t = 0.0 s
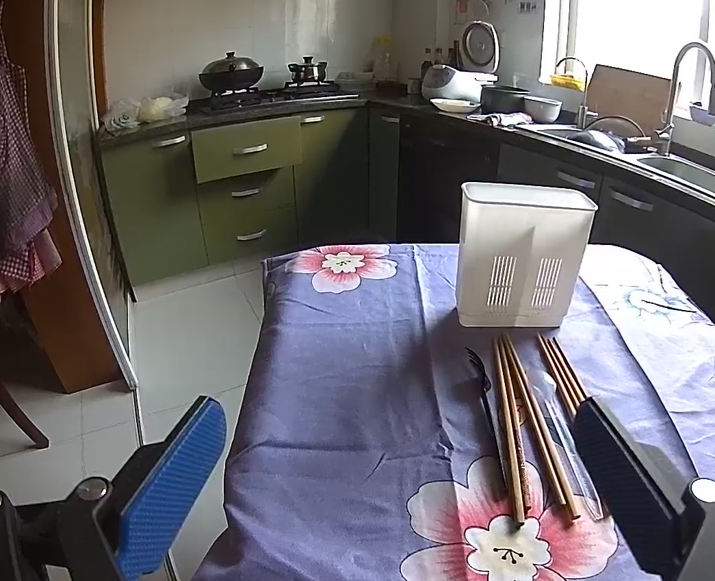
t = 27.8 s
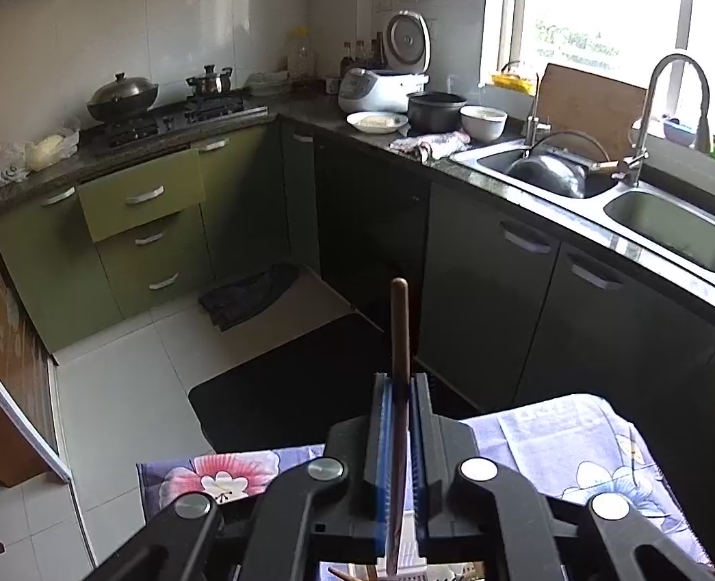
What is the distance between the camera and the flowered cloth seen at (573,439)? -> In camera coordinates, the flowered cloth seen at (573,439) has a depth of 19.2 inches.
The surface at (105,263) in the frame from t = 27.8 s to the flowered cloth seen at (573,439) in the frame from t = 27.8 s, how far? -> From the surface at (105,263) in the frame from t = 27.8 s to the flowered cloth seen at (573,439) in the frame from t = 27.8 s it is 67.2 inches.
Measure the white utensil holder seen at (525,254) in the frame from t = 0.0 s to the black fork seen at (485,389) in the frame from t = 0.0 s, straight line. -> The vector from the white utensil holder seen at (525,254) in the frame from t = 0.0 s to the black fork seen at (485,389) in the frame from t = 0.0 s has a length of 6.0 inches.
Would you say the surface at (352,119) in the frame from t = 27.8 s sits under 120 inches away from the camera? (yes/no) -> Yes
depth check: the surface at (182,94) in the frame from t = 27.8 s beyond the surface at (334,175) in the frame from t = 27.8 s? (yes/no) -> Yes
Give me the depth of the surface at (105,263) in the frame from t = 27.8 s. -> The camera is separated from the surface at (105,263) in the frame from t = 27.8 s by 59.4 inches.
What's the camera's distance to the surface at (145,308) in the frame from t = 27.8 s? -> The distance from the camera to the surface at (145,308) in the frame from t = 27.8 s is 68.8 inches.
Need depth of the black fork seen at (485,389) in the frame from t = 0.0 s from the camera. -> From where the picture was taken, the black fork seen at (485,389) in the frame from t = 0.0 s is about 15.8 inches away.
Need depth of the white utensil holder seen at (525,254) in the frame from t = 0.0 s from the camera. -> Seen from the camera, the white utensil holder seen at (525,254) in the frame from t = 0.0 s lies at a depth of 17.0 inches.
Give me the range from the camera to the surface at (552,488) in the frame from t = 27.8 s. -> Looking through the camera, the surface at (552,488) in the frame from t = 27.8 s is about 17.1 inches away.
